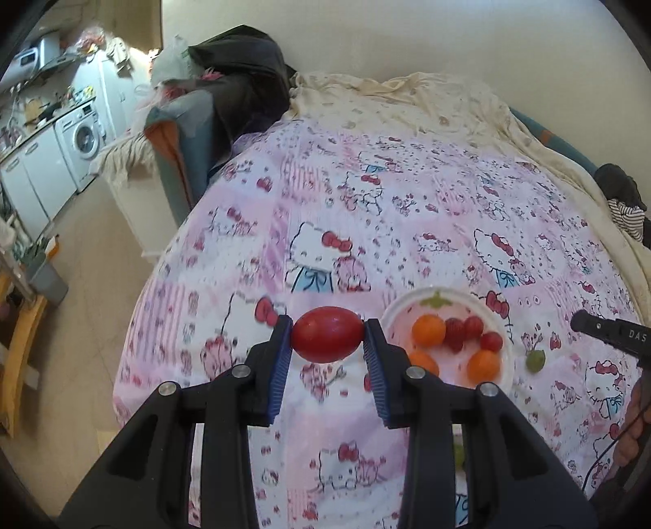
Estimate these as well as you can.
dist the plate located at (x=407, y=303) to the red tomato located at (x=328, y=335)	9 in
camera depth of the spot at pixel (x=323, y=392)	9 in
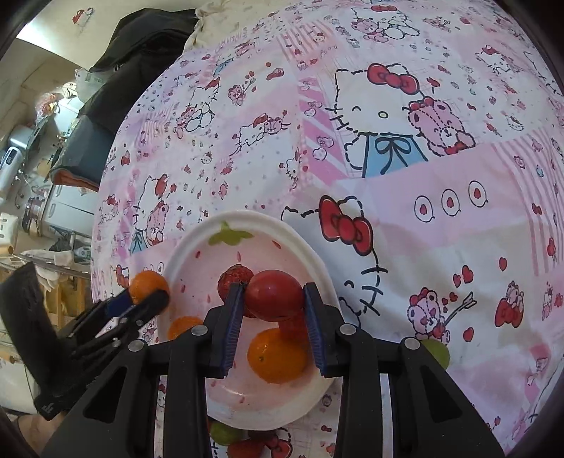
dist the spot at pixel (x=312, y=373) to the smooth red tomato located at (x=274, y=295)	3 in
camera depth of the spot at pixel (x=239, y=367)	7 in
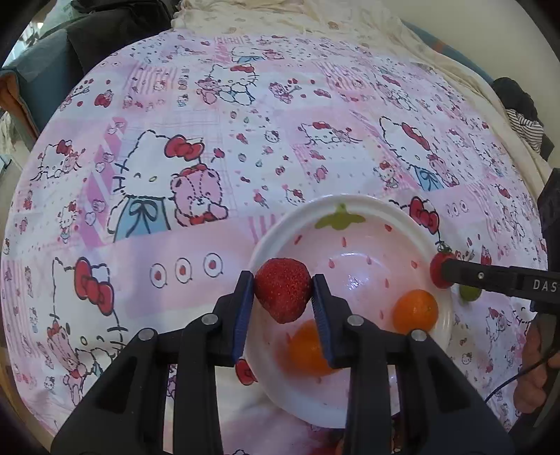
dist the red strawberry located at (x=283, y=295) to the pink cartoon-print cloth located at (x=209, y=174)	5 in
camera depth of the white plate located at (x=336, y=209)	7 in
